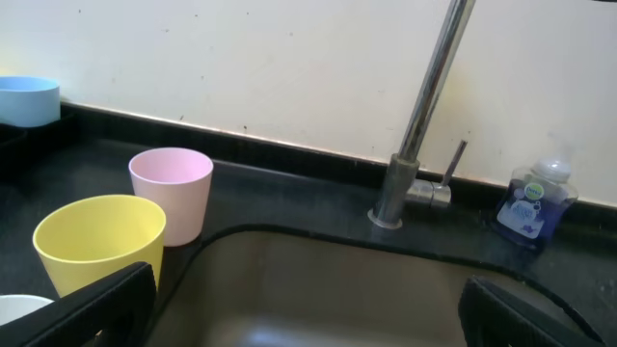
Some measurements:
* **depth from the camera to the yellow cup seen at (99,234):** 25.4 centimeters
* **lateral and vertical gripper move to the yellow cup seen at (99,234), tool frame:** left 17.1 centimeters and down 8.8 centimeters
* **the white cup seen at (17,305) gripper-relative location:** left 21.8 centimeters, down 12.2 centimeters and forward 8.4 centimeters
